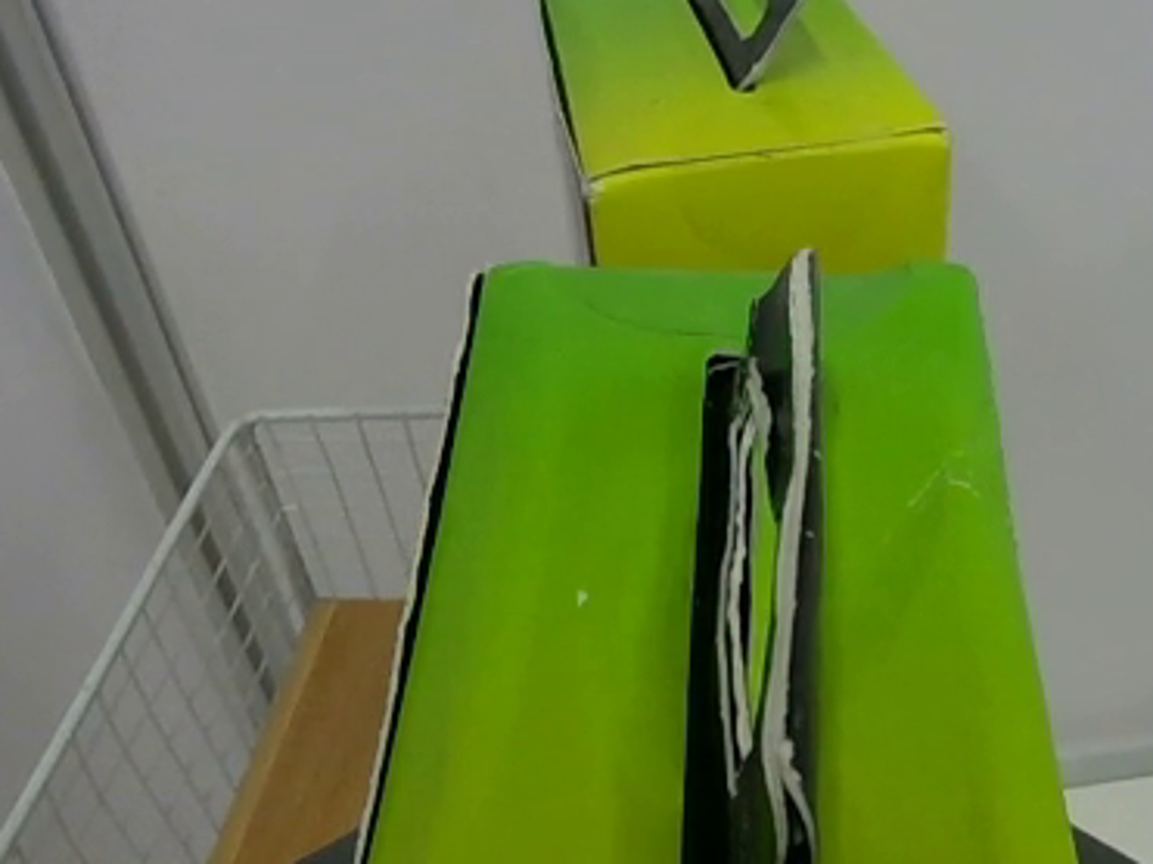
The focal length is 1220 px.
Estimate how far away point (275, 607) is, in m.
0.613
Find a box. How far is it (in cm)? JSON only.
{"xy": [707, 175], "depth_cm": 17.1}
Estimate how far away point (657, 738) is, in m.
0.086
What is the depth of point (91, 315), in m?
0.505
